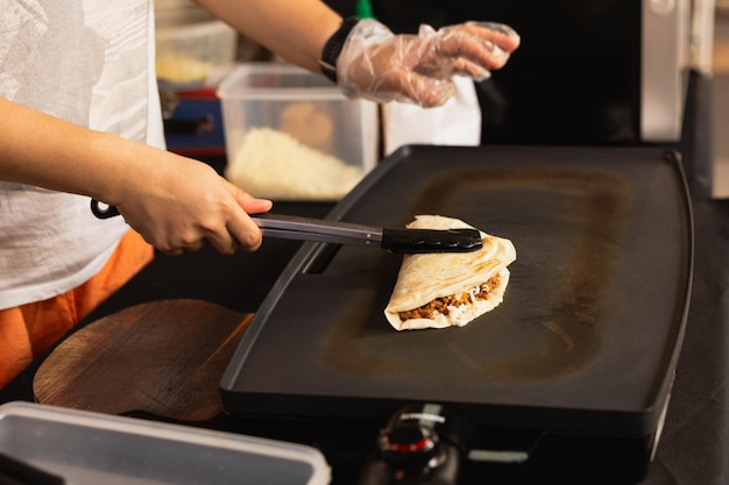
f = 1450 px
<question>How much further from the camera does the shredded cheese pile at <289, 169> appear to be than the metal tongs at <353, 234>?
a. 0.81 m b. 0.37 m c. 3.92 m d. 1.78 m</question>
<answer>b</answer>
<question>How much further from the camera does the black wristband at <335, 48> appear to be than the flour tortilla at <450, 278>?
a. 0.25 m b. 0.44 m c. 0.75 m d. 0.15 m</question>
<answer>a</answer>
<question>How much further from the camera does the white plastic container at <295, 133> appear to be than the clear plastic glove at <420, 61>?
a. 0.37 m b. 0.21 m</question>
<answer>b</answer>
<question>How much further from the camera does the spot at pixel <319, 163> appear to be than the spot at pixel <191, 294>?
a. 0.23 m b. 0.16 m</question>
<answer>a</answer>
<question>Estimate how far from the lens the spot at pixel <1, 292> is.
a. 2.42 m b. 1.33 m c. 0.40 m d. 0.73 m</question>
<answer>b</answer>
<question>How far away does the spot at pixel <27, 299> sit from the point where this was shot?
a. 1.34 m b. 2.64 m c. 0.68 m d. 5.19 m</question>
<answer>a</answer>
